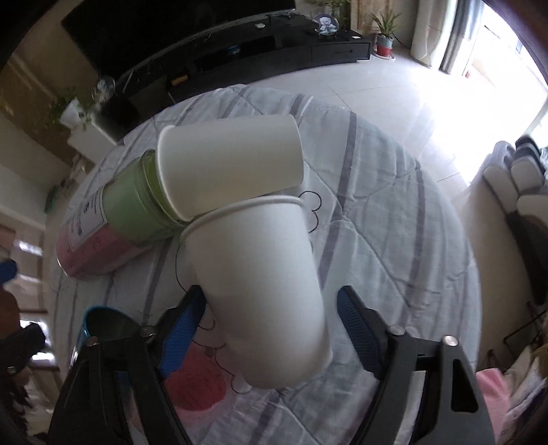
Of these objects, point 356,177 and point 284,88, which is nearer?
point 356,177

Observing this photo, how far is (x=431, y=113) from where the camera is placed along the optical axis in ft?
3.240

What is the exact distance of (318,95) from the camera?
1.131 m

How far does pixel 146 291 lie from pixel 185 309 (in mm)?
98

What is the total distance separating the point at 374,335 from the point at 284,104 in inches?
8.53

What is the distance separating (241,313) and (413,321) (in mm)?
125

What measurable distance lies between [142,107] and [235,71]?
86.1 cm

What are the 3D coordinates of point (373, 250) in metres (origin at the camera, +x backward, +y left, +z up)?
(-0.139, -0.075, -0.011)

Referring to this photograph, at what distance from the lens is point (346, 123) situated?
0.175 m

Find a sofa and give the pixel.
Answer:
[521,192]

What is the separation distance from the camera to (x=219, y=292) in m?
0.093

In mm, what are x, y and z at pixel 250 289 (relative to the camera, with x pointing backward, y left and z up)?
(-89, 9, -24)

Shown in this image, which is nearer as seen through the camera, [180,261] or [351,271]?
[351,271]

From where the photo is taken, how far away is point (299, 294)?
9.0 centimetres

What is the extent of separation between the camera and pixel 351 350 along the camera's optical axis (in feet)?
0.403

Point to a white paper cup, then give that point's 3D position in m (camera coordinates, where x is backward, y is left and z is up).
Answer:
(260, 291), at (-0.088, 0.004, -0.025)

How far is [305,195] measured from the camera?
160 millimetres

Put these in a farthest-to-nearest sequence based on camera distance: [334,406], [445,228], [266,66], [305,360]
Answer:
1. [266,66]
2. [445,228]
3. [334,406]
4. [305,360]

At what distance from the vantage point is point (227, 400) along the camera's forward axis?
0.411 feet
